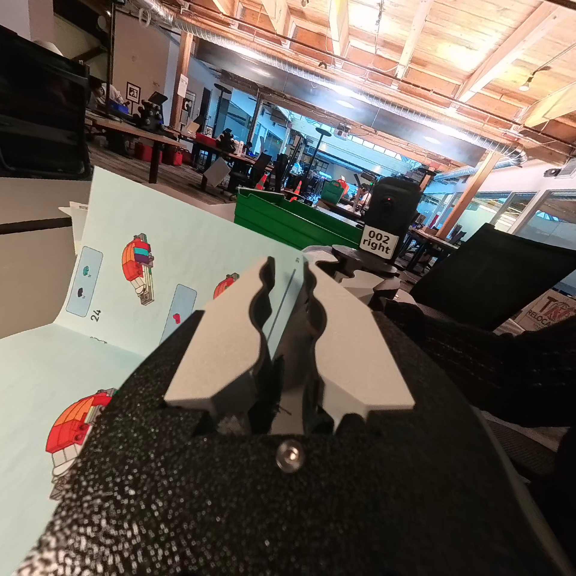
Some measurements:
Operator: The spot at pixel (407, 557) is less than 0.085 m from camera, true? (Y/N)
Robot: Y
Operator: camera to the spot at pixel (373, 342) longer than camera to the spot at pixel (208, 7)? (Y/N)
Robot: N
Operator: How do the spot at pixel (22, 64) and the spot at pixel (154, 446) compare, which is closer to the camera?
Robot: It's the spot at pixel (154, 446).
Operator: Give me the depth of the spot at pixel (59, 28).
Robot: 4.42 m, roughly.
